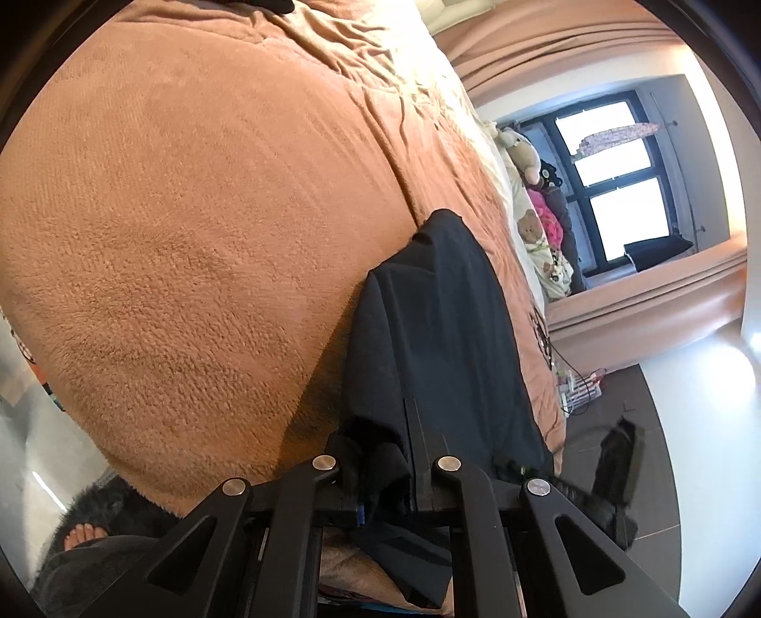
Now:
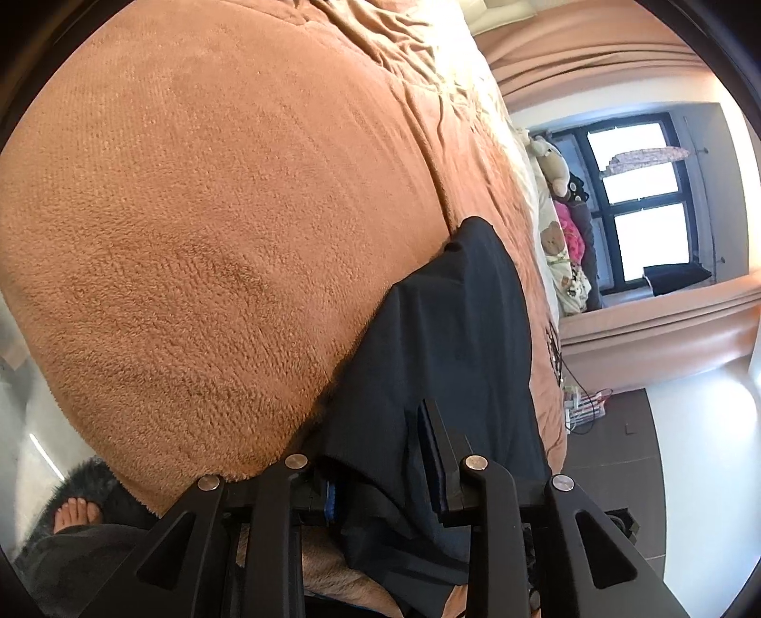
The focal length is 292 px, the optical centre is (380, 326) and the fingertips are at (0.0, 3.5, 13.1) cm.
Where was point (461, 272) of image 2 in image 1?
[431, 262]
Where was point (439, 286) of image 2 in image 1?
[410, 275]
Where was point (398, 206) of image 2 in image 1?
[362, 203]
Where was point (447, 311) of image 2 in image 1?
[422, 301]
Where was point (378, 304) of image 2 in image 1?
[346, 292]
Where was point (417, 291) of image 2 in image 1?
[383, 277]
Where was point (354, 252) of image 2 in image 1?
[318, 245]
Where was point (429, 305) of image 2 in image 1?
[401, 294]
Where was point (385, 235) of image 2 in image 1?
[350, 229]
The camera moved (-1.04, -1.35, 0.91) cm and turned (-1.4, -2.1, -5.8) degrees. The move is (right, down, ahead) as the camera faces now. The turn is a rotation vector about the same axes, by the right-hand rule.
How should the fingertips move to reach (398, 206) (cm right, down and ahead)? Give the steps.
In image 1: (362, 203)
Lens distortion: too large to triangulate
Depth by eye ≈ 18.8 cm
Right of the camera ≈ 1.2 cm
Down from the camera ≈ -8.2 cm
Offset = (right, down, depth) - fingertips = (1.2, -8.2, 18.8) - (0.0, 3.5, 13.1) = (1.2, -11.7, 5.7) cm
Would closing now pinch that exact spot? no
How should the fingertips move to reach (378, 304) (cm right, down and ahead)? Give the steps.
In image 1: (346, 292)
Lens distortion: small
Corrected for the turn = (346, 292) rotated by (1.4, 2.1, 5.8) degrees = (361, 282)
Parallax in y = 282 - 304 = -22 px
Pixels from centre = 282 - 326 = -44 px
Depth = (focal length * move down - pixels from centre * move ahead) / parallax = (292 * (-1.35) - (-44) * 0.91) / (-22) = (-394.2 - (-40.04)) / (-22) = -354.16 / (-22) = 16.1 cm
Right of the camera = (x - centre x) * depth / focal length = (378 - 380) * 16.1 / 292 = -0.1 cm
Down from the camera = (y - centre y) * depth / focal length = (304 - 326) * 16.1 / 292 = -1.2 cm
Offset = (right, down, depth) - fingertips = (-0.1, -1.2, 16.1) - (0.0, 3.5, 13.1) = (-0.1, -4.7, 3.0) cm
Would closing now pinch that exact spot? no
